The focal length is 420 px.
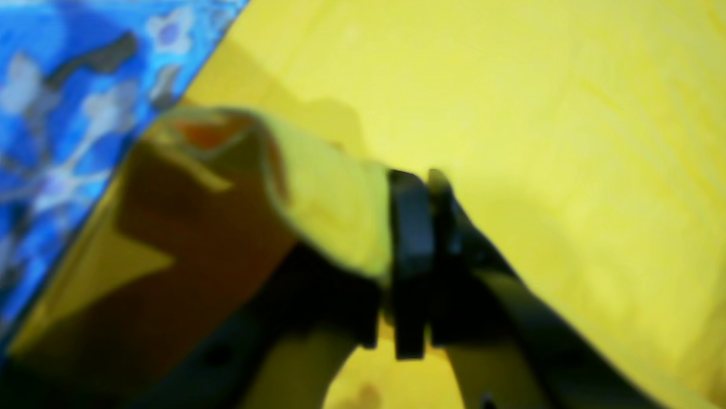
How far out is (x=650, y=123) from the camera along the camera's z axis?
25.6 cm

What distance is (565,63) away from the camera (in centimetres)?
21.8

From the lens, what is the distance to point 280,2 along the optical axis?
0.483 feet

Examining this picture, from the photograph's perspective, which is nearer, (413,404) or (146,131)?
(146,131)

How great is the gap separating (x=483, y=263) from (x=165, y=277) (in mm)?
85

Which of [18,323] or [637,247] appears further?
[637,247]

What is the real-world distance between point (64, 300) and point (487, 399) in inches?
4.26

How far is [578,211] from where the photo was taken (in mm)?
219

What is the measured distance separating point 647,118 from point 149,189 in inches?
11.07

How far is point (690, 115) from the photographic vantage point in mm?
285

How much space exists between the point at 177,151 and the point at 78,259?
38mm

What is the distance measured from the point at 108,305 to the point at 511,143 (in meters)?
0.169

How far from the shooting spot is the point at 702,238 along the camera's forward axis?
0.287m

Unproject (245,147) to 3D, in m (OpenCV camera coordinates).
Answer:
(-0.033, -0.016, 0.124)

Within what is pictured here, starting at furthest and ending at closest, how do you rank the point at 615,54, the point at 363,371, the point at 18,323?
the point at 615,54 → the point at 363,371 → the point at 18,323

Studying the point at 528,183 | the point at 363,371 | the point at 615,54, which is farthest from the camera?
the point at 615,54

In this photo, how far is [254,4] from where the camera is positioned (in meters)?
0.143

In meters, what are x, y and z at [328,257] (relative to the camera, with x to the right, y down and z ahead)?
(-0.007, 0.012, 0.091)

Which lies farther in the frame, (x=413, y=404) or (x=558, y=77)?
(x=558, y=77)

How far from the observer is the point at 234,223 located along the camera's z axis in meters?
0.127

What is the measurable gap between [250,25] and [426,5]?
75 millimetres

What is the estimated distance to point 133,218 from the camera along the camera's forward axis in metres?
0.119

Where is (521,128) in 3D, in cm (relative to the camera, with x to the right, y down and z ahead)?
(7.8, -3.7, 20.0)
